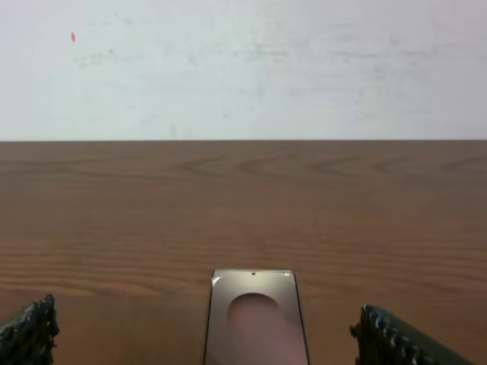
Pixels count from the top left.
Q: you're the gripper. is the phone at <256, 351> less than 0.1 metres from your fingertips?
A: No.
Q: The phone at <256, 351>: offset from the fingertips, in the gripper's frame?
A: Right 0.033 metres, down 0.153 metres and forward 0.123 metres.
